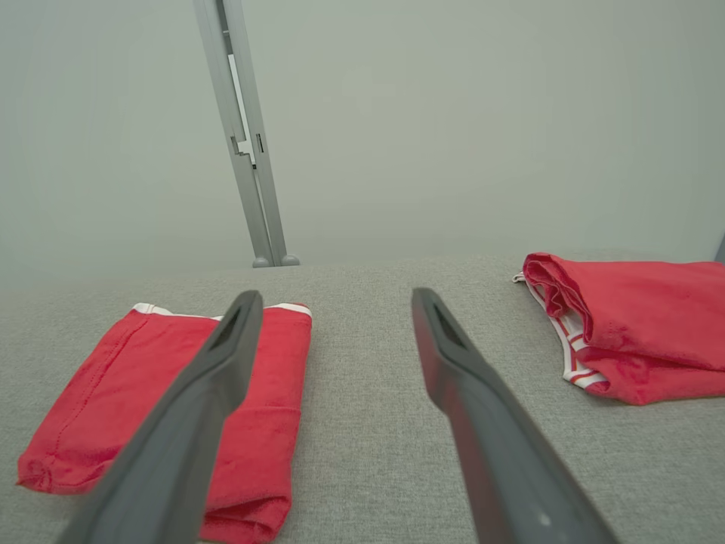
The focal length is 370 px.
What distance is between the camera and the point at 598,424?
25.0cm

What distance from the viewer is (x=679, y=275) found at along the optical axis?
35.2 cm

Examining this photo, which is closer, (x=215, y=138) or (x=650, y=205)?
(x=215, y=138)

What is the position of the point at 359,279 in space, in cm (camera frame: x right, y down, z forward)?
(-0.5, 0.9, 44.1)

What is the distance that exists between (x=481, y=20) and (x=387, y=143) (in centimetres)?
24.4

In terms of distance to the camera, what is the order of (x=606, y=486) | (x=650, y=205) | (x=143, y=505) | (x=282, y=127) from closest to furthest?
(x=143, y=505) → (x=606, y=486) → (x=282, y=127) → (x=650, y=205)

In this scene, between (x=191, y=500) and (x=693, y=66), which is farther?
(x=693, y=66)

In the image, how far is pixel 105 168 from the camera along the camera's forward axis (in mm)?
724

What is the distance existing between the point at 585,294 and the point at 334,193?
546mm

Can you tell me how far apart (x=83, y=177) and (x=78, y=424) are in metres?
0.736

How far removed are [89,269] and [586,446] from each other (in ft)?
3.277

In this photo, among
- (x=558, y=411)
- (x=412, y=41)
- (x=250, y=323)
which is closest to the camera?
(x=250, y=323)

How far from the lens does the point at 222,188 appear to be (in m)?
0.752

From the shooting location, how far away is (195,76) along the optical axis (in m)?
0.653

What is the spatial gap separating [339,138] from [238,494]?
2.088ft

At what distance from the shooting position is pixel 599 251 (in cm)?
47.8

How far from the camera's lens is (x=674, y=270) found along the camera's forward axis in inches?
14.09

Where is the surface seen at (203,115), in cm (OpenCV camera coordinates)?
(-30.5, -30.0, 68.6)

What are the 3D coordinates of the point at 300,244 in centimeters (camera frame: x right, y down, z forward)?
(-13.8, -6.0, 81.3)

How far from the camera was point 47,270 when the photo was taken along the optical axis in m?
0.833

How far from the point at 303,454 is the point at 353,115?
60.9 cm

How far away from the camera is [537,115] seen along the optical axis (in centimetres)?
69.8

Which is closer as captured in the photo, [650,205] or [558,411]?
[558,411]
